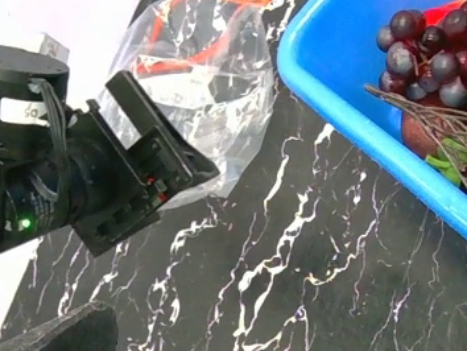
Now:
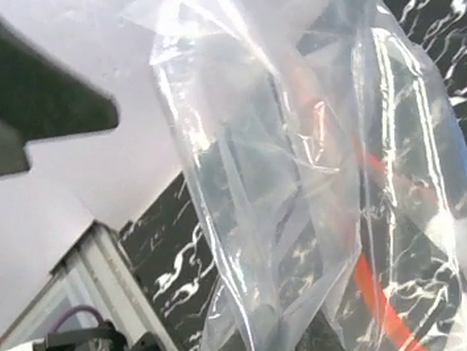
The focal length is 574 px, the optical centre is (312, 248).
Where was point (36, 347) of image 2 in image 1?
out of view
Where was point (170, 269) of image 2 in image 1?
out of view
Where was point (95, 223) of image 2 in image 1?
out of view
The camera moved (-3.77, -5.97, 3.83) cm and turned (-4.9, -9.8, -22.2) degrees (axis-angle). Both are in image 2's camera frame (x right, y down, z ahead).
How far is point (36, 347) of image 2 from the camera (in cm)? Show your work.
Match in image 1: out of view, so can't triangulate
Depth ≈ 46.0 cm
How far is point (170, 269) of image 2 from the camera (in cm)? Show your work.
Match in image 1: out of view, so can't triangulate
Depth ≈ 66.3 cm
